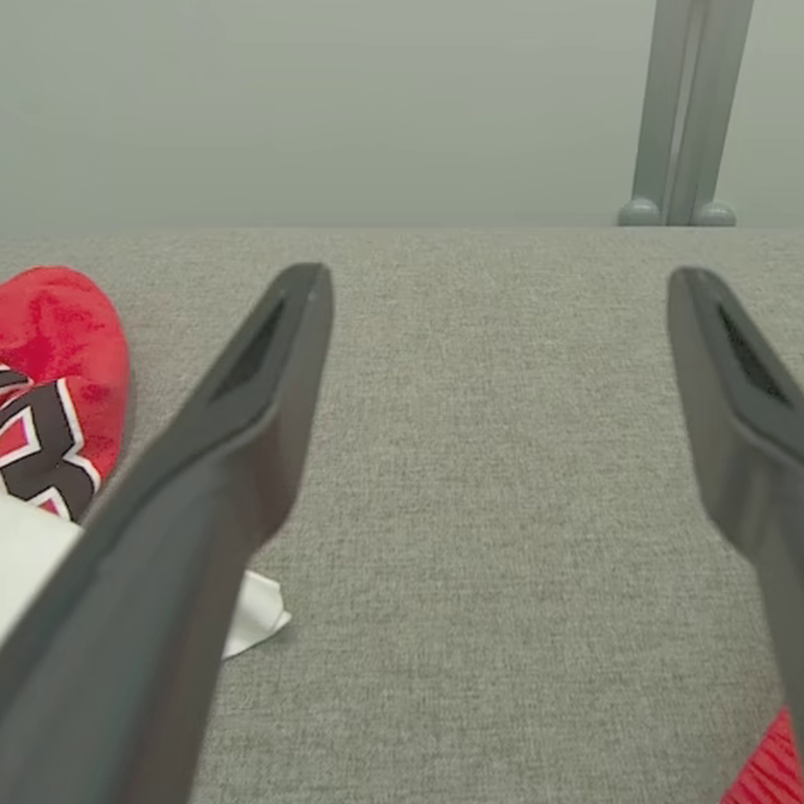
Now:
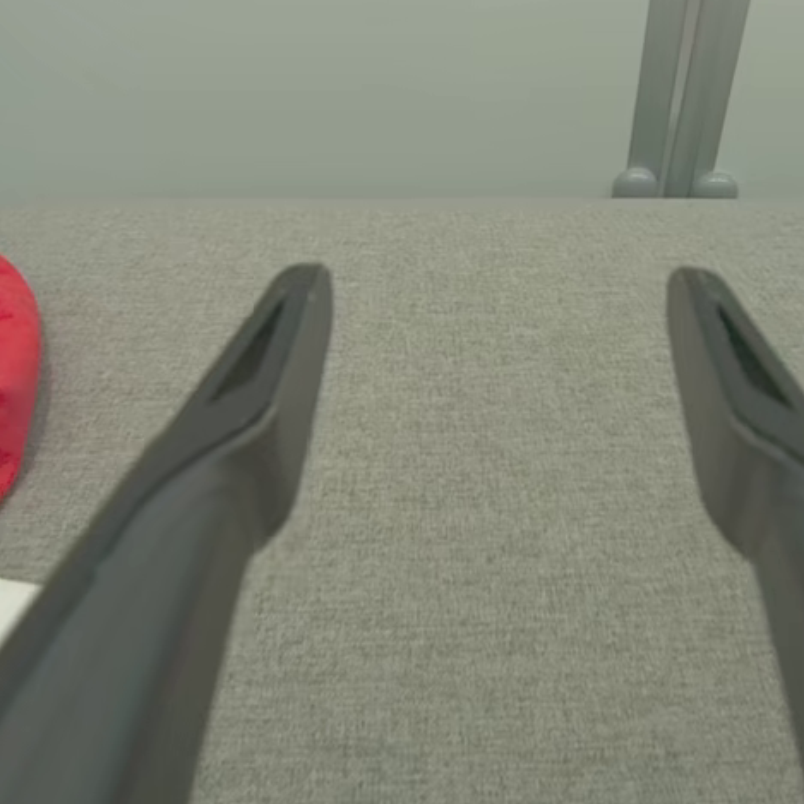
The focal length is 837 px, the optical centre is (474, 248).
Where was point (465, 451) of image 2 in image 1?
[498, 440]
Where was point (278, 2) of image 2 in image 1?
[308, 46]
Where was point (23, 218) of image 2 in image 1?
[91, 243]
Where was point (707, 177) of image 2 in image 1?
[706, 207]
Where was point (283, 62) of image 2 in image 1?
[311, 101]
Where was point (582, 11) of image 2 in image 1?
[588, 53]
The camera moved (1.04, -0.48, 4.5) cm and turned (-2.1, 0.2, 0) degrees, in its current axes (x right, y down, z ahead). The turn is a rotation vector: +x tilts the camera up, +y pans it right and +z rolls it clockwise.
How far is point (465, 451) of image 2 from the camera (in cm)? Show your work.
Same point in image 1: (498, 440)
Lens distortion: small
Without the rotation = (498, 440) rotated by (2.1, -0.2, 0) degrees = (495, 408)
Disparity in y = 408 − 451 = -43 px
Pixels from centre = 408 − 248 = 160 px
Depth = (focal length × move down − pixels from centre × move ahead) / disparity = (837 × (-0.48) − 160 × 4.5) / (-43) = (-401.76 − 720) / (-43) = -1121.76 / (-43) = 26.1 cm
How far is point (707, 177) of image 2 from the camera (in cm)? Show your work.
Same point in image 1: (706, 207)
Lens distortion: small
Without the rotation = (706, 207) rotated by (2.1, -0.2, 0) degrees = (703, 176)
Disparity in x = 703 − 707 = -4 px, too small to triangulate
Depth by eye ≈ 73.0 cm
